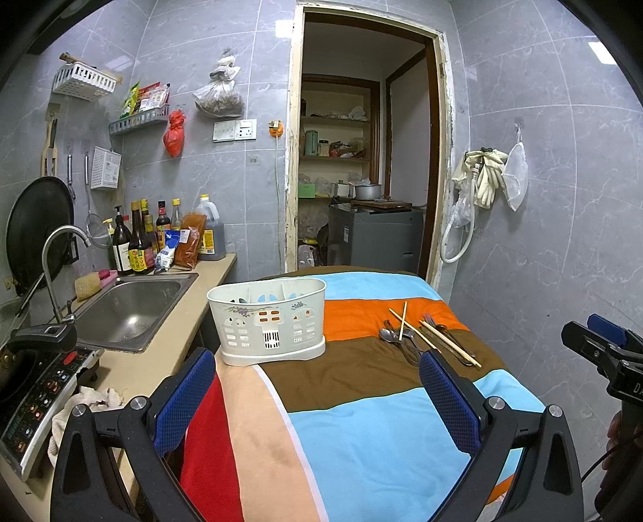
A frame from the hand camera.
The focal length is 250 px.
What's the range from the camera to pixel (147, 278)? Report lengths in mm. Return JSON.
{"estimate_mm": 709}
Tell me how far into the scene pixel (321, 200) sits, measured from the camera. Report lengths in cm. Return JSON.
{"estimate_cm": 221.0}
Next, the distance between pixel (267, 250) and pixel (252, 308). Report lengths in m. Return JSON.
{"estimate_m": 0.684}
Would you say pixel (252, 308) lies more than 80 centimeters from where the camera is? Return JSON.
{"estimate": false}
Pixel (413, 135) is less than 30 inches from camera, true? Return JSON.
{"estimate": false}
